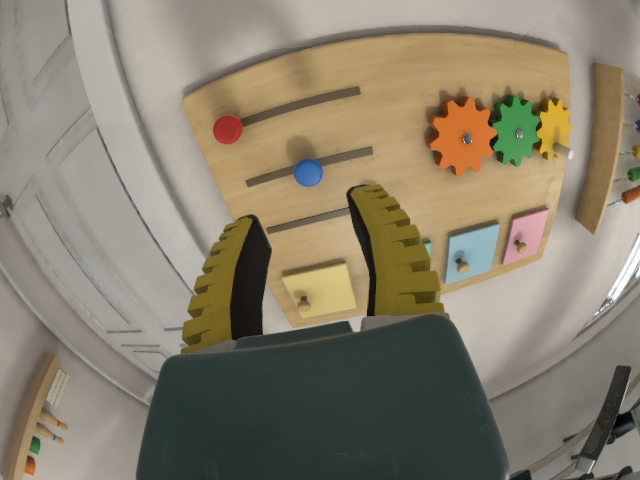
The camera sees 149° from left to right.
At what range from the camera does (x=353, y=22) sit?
0.165 m

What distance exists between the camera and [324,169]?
235mm

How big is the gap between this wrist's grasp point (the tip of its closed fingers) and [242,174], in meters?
0.131

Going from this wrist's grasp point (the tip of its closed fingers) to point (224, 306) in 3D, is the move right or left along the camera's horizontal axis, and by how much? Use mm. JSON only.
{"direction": "left", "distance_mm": 27}

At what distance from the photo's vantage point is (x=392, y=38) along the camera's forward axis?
161mm

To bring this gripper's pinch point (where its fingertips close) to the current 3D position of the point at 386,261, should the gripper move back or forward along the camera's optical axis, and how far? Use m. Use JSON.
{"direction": "back", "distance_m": 0.061}

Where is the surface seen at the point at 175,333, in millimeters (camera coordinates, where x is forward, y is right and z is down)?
(638, -452, 292)

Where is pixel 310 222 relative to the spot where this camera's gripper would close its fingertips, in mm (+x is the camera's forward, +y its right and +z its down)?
(127, -3, -11)

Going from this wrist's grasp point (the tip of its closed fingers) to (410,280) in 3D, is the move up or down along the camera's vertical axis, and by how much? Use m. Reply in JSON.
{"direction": "down", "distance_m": 0.020}

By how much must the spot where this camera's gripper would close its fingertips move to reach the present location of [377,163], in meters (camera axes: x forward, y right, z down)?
(0.093, 0.065, -0.068)

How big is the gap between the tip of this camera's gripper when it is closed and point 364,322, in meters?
0.087

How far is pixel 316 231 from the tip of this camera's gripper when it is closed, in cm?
13.7

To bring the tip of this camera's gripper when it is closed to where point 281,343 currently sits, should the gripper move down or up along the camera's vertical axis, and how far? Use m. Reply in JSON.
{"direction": "down", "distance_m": 0.033}

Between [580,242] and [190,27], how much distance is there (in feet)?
2.574

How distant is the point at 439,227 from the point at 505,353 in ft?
2.308

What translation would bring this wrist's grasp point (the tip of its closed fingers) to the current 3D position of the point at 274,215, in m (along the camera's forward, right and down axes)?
(0.123, -0.042, -0.018)

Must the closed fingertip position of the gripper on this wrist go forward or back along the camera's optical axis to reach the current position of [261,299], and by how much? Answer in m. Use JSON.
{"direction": "back", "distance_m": 0.024}

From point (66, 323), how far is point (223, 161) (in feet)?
3.345

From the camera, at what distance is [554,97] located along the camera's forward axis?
168mm

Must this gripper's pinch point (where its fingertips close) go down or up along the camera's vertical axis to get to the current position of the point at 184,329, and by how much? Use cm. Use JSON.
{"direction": "down", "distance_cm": 4.0}
